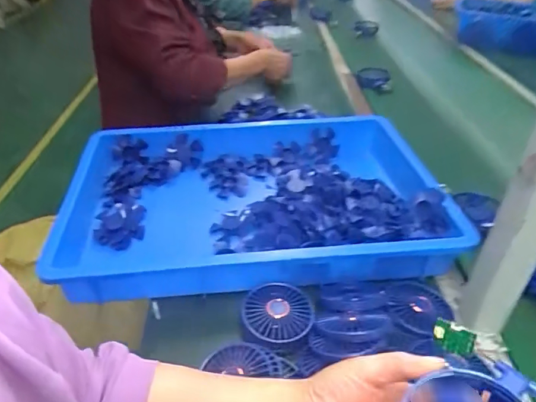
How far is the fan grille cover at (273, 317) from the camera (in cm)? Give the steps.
Edge pixels: (240, 313), (314, 313)
Physical size ≈ 9.2 cm
Apparent size = 314 - 240 = 74 px
Focal length ≈ 420 px
Depth = focal length · physical size / apparent size = 420 · 9.2 / 74 = 52.2 cm
